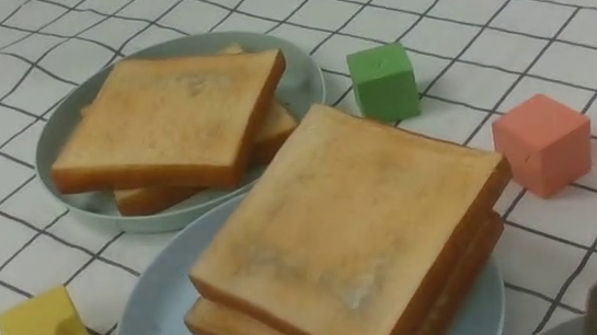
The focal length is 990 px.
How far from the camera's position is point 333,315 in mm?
431

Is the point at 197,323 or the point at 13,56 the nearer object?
the point at 197,323

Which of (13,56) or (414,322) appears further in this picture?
(13,56)

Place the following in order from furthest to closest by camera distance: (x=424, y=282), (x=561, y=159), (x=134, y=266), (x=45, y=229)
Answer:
(x=45, y=229), (x=134, y=266), (x=561, y=159), (x=424, y=282)

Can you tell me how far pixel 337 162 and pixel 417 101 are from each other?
4.96 inches

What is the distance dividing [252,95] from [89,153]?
0.102 meters

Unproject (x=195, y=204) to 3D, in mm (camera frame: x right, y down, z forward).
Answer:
(-59, 21, 572)

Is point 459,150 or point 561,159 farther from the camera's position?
point 561,159

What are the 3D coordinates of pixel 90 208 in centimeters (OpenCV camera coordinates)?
(-12.2, 2.4, 58.4)

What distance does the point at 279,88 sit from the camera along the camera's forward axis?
63.6 cm

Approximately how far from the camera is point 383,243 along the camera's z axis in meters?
0.445

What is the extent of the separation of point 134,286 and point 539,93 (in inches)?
10.32

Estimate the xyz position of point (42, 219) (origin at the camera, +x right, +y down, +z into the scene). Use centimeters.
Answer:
(-15.5, 3.1, 60.0)

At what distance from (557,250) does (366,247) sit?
107mm

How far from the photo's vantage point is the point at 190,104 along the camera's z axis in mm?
597

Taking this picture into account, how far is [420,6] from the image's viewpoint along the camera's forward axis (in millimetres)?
691

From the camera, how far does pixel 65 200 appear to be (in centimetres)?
58.0

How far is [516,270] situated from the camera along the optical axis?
48.8cm

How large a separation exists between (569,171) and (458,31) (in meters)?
0.169

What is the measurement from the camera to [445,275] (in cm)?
43.6

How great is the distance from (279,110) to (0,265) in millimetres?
186

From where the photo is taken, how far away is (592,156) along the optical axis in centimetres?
54.0

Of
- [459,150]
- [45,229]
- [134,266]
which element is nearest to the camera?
[459,150]
